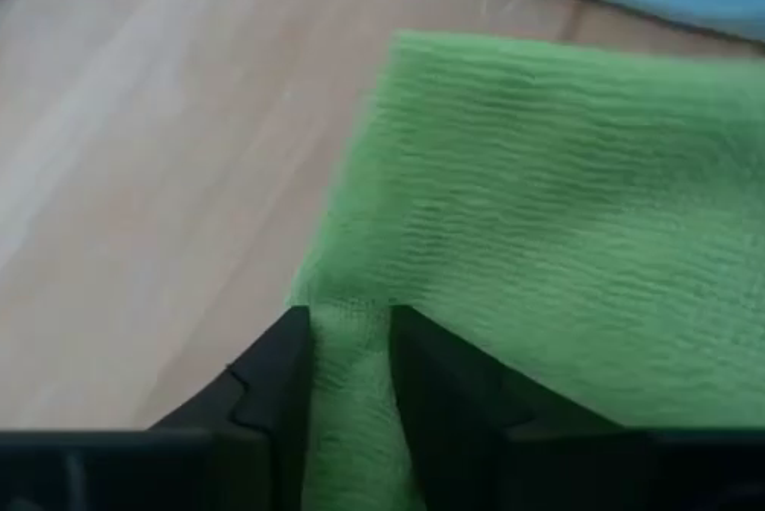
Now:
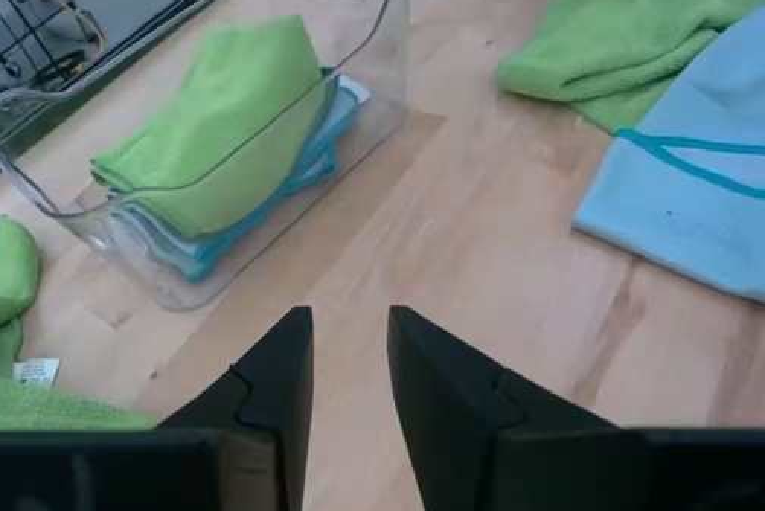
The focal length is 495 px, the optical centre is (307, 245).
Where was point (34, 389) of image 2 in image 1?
out of view
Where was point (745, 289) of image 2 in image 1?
[758, 18]
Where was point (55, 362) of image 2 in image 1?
out of view
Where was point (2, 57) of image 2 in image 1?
out of view
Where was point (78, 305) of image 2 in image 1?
out of view
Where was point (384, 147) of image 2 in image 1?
out of view
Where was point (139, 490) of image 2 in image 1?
on the gripper
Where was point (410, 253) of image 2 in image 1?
[225, 19]
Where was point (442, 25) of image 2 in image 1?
out of view
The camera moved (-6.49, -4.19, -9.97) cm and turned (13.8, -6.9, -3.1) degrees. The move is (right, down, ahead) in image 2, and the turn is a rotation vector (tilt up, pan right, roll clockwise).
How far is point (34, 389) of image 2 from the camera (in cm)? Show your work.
In image 1: out of view, so can't triangulate
Depth ≈ 27.3 cm
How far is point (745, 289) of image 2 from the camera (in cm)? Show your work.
In image 1: (758, 18)
Lens distortion: small
Without the rotation = (758, 18) rotated by (-13.8, 6.9, 3.1) degrees = (848, 158)
Disparity in y = 158 - 289 = -131 px
Pixels from centre = 158 - 245 = -87 px
Depth = (focal length × move down - pixels from centre × move ahead) / disparity = (495 × (-4.19) - (-87) × (-9.97)) / (-131) = (-2074.05 - 867.39) / (-131) = -2941.44 / (-131) = 22.5 cm
